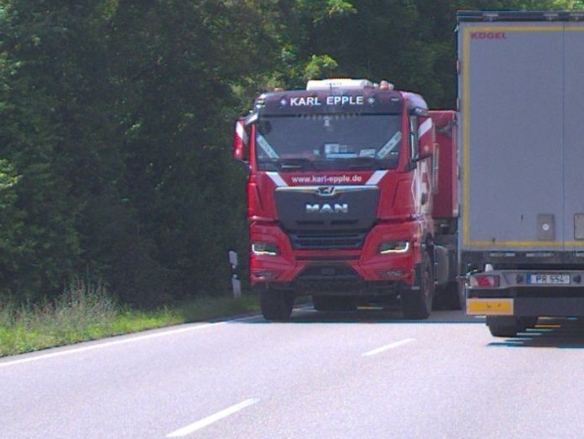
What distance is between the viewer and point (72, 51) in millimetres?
45375

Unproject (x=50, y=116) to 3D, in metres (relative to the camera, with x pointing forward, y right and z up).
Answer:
(44.11, -3.65, 1.55)

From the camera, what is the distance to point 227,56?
174ft

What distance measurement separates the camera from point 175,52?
2059 inches

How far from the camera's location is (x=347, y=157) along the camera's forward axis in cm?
4331

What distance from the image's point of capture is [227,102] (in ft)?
171

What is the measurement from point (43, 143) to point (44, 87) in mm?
993

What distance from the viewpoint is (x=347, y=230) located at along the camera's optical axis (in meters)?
43.3

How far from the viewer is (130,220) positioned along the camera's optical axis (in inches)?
1822

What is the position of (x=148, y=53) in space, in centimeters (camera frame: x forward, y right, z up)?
(4719, -232, 267)

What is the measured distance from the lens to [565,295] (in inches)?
1361

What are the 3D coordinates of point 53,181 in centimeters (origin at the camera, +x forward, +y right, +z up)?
(4384, -358, 56)

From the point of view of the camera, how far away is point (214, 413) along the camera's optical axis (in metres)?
22.9

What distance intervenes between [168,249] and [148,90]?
274 centimetres

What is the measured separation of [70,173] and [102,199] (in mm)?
1871
